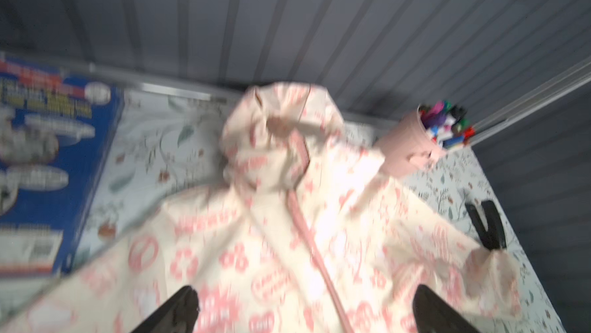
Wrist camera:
You point straight at the worn blue book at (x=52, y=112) after moving 0.254 m to the left and 0.034 m up.
To be level with the worn blue book, the gripper must still advance 0.163 m.
